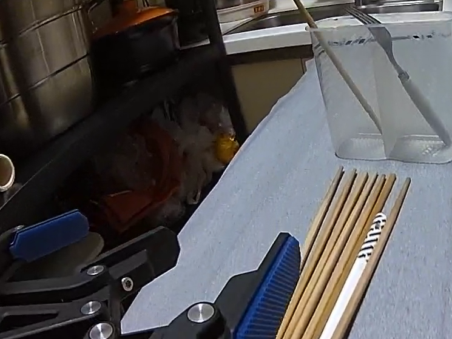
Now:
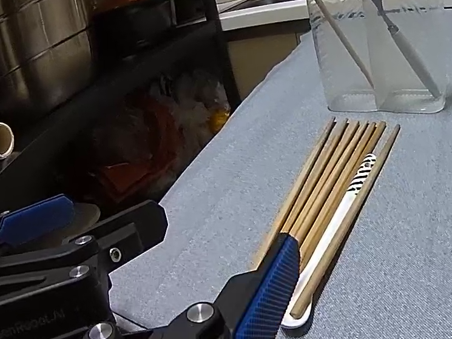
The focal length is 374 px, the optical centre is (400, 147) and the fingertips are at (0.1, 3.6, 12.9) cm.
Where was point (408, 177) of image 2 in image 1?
[419, 241]
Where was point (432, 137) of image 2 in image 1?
[443, 194]
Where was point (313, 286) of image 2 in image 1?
out of view
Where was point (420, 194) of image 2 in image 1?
[432, 261]
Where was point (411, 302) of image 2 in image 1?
out of view
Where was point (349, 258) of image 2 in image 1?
[361, 331]
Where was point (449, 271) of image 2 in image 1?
out of view
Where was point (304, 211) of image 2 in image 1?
[313, 279]
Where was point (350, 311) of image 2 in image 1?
out of view
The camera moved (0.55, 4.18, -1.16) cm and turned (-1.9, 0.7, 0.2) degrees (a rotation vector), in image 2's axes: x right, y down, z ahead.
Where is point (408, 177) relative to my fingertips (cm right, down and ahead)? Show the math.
Match in image 1: (419, 241)
Lens distortion: small
Without the rotation = (419, 241) rotated by (1.9, -0.7, -0.2) degrees = (415, 228)
Disparity in y = 228 - 177 = 51 px
Pixels from centre = 228 - 147 = 81 px
Depth = (focal length * move down - pixels from centre * move ahead) / disparity = (374 * 4.18 - 81 * (-1.16)) / 51 = (1563.32 - (-93.96)) / 51 = 1657.28 / 51 = 32.5 cm
Right of the camera = (x - centre x) * depth / focal length = (408 - 400) * 32.5 / 374 = 0.7 cm
Down from the camera = (y - centre y) * depth / focal length = (177 - 147) * 32.5 / 374 = 2.6 cm
From the fingertips = (right, down, depth) - fingertips = (0.7, 2.6, 32.5) - (0.1, 3.6, 12.9) = (0.6, -1.0, 19.6) cm
If I closed now, would that point be between the fingertips? no
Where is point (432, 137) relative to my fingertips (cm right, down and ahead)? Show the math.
Match in image 1: (443, 194)
Lens distortion: small
Without the rotation = (443, 194) rotated by (1.9, -0.7, -0.2) degrees = (438, 181)
Disparity in y = 181 - 137 = 44 px
Pixels from centre = 181 - 147 = 34 px
Depth = (focal length * move down - pixels from centre * move ahead) / disparity = (374 * 4.18 - 34 * (-1.16)) / 44 = (1563.32 - (-39.44)) / 44 = 1602.76 / 44 = 36.4 cm
Right of the camera = (x - centre x) * depth / focal length = (432 - 400) * 36.4 / 374 = 3.1 cm
Down from the camera = (y - centre y) * depth / focal length = (137 - 147) * 36.4 / 374 = -1.0 cm
From the fingertips = (right, down, depth) - fingertips = (3.1, -1.0, 36.4) - (0.1, 3.6, 12.9) = (3.0, -4.6, 23.5) cm
If I closed now, would that point be between the fingertips? no
